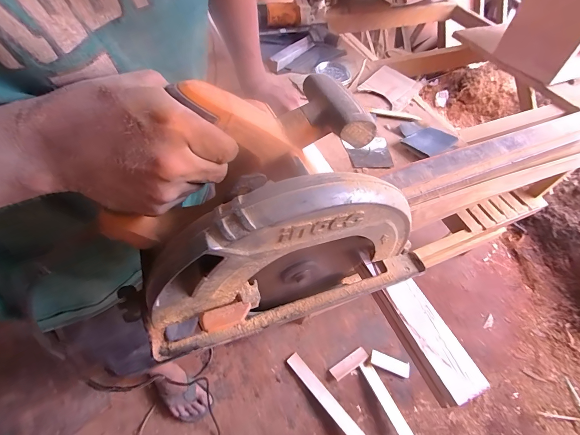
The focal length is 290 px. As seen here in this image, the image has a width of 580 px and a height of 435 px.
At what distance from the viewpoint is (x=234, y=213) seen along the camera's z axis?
0.175 meters

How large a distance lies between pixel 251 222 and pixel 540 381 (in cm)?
147.3

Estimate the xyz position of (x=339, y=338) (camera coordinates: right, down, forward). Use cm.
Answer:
(19.2, 47.2, 111.6)

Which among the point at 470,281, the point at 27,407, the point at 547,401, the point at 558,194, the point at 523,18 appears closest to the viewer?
the point at 523,18

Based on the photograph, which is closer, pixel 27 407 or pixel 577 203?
pixel 27 407

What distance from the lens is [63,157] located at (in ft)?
0.571

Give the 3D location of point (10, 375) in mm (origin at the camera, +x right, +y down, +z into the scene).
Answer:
(-951, 539, 978)

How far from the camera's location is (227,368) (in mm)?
1019

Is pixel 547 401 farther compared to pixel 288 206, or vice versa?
pixel 547 401

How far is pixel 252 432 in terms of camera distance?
938mm

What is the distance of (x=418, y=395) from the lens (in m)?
1.050

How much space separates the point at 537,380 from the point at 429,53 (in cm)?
130.0

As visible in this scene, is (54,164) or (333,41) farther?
(333,41)

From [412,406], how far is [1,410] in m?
1.366

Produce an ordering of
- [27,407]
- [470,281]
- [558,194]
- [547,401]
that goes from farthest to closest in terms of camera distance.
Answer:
[558,194]
[470,281]
[547,401]
[27,407]

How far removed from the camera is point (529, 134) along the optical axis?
1.928 ft

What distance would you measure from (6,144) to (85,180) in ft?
0.138

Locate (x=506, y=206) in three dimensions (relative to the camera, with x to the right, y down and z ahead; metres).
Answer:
(0.777, -0.040, 1.028)

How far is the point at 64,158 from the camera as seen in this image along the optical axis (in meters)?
0.174

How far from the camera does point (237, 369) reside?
3.354 ft

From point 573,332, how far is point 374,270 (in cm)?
140.0

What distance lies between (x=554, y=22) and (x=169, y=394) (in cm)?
152.2

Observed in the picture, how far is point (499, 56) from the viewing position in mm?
867
